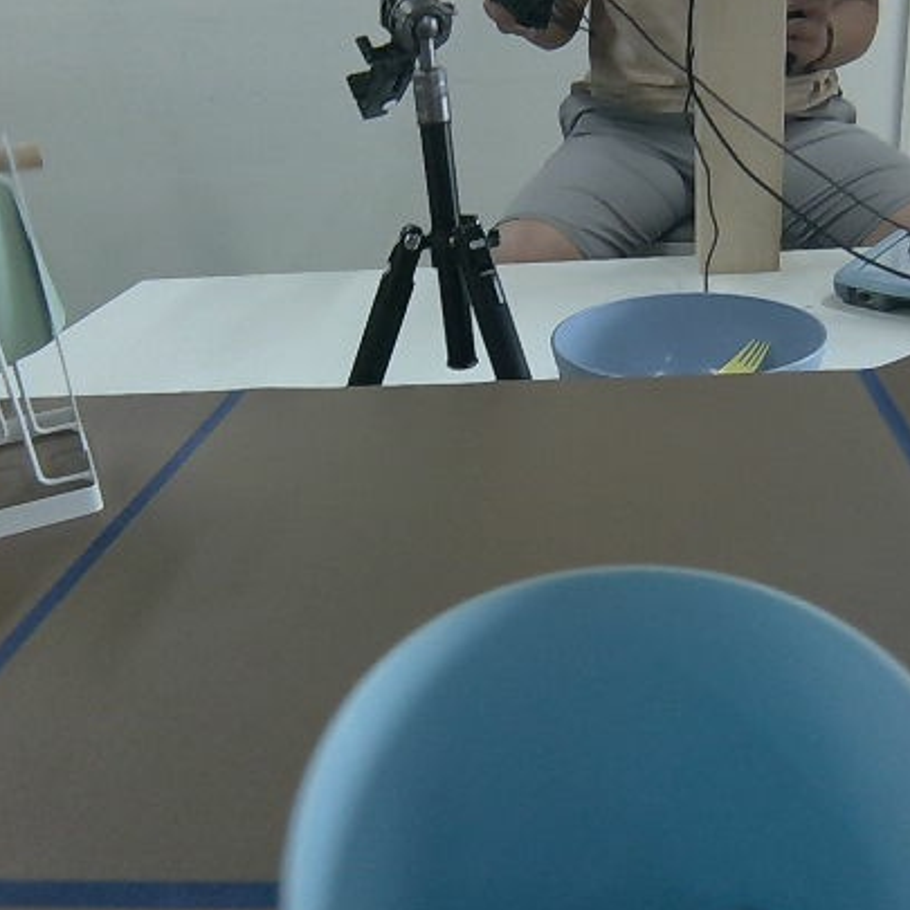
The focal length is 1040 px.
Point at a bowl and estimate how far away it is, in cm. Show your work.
Location: (677, 333)
Endpoints: (551, 339), (823, 328)
Span in pixels = sqrt((823 - 551)**2 + (339 - 328)**2) = 272 px
Actual span ~ 19.8 cm
Distance = focal length * actual span / span in pixels = 1040 * 19.8 / 272 = 75.7 cm
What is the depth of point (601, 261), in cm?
130.7
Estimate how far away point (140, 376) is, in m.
1.02
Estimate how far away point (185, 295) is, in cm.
128.0
